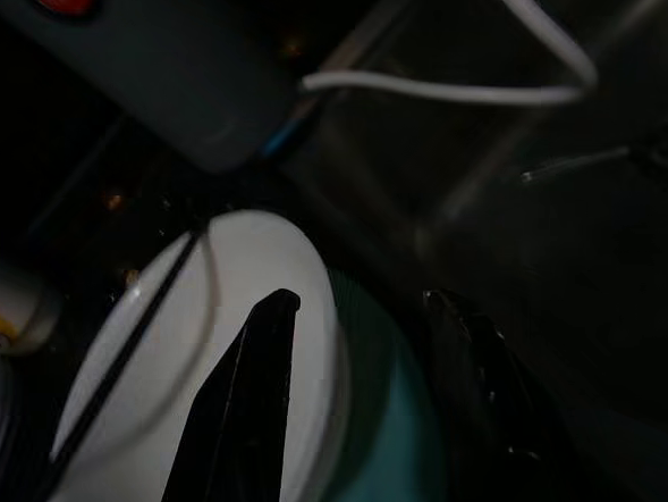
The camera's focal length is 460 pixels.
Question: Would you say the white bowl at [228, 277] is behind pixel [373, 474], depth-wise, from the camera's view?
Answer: Yes.

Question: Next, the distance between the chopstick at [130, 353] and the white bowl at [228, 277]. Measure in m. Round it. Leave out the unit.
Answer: 0.06

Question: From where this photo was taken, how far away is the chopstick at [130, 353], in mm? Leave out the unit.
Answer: 216

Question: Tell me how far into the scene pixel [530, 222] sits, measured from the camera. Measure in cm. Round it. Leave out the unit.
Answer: 41

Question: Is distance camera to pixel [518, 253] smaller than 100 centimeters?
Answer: Yes.

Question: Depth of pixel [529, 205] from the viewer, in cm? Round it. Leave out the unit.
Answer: 42

